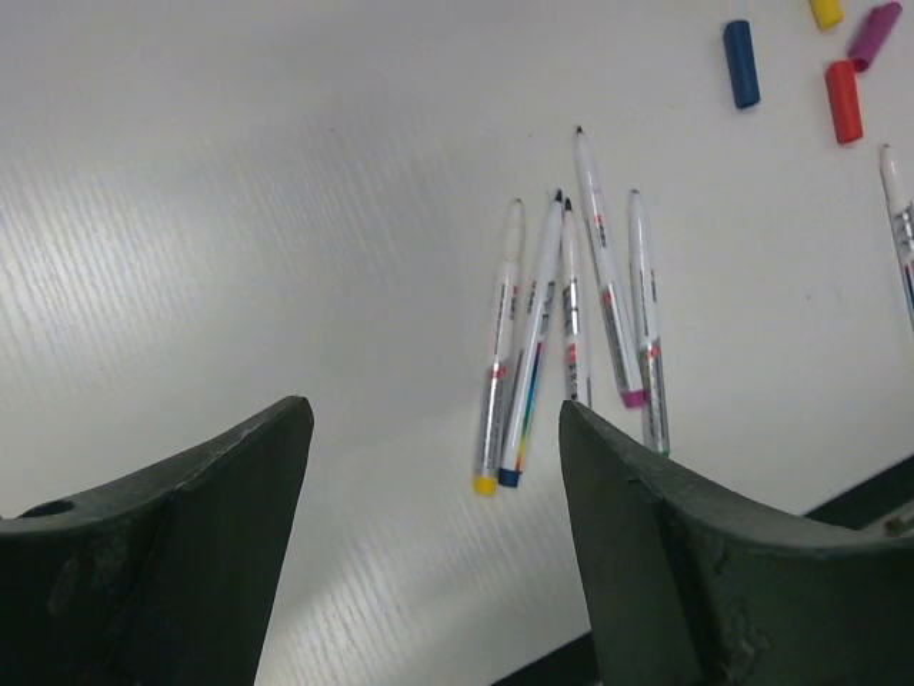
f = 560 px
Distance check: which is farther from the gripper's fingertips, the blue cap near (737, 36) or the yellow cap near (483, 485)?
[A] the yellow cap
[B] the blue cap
B
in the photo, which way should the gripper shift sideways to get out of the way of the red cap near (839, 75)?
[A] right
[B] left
B
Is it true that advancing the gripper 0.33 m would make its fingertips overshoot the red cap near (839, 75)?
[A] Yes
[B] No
A
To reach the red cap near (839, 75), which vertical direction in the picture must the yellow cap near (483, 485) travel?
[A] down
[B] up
B
